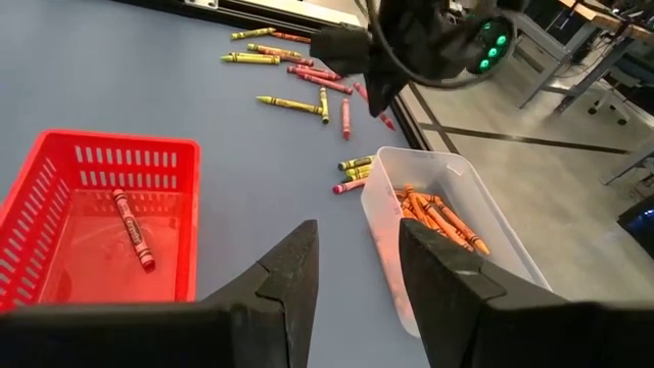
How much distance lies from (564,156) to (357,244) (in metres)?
2.85

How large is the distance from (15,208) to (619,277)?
242.2 cm

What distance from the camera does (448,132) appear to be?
2.24 meters

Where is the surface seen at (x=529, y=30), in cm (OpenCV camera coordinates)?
(179.0, -131.5, 287.0)

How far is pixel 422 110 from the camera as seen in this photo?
2326 mm

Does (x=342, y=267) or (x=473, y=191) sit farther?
(x=473, y=191)

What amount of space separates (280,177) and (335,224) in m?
0.08

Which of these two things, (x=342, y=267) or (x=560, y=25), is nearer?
(x=342, y=267)

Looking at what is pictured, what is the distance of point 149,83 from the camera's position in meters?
0.40

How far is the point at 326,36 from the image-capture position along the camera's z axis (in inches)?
12.70

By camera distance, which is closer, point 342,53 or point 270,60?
point 342,53

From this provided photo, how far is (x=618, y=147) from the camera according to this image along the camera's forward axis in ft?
9.74

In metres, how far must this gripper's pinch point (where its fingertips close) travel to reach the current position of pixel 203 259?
0.21

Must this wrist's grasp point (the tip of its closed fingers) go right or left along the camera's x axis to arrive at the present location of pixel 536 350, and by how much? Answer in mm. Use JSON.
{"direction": "right", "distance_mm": 18}

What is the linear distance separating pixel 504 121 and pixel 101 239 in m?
2.92

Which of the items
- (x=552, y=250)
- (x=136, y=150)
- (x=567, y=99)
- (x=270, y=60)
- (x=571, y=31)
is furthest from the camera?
(x=567, y=99)

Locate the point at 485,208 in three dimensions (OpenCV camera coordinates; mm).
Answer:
(176, 31, 361)

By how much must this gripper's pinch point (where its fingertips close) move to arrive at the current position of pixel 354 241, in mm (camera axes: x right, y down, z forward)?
(18, 45, 232)

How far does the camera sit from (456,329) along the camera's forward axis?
0.220 ft

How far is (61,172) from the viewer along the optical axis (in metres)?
0.26

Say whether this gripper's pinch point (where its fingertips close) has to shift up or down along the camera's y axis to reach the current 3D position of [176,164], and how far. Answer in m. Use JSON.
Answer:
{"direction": "up", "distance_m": 0.033}

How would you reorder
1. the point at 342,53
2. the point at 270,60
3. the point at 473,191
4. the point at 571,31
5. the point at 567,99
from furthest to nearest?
the point at 567,99, the point at 571,31, the point at 270,60, the point at 473,191, the point at 342,53

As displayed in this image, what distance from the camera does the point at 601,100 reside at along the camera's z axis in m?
3.35

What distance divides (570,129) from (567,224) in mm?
1449

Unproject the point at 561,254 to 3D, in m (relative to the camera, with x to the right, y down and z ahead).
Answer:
(1.256, 0.394, 1.744)

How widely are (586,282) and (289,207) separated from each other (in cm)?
194.1

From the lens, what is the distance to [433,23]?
1.017 ft
